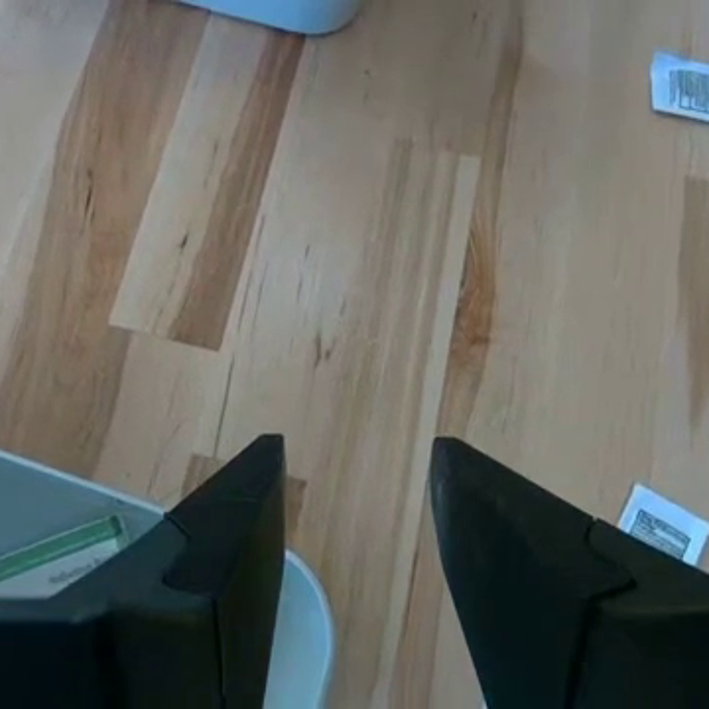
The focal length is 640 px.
Q: Say right or left: where are the gripper jaws relative to the green-and-white strip packet at pixel column 32, row 572 in the photo? Return JSON.
A: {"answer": "right"}
Q: Lateral avoidance of the green-white strip at pixel column 97, row 532: which direction should the gripper move? Return JSON.
A: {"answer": "right"}
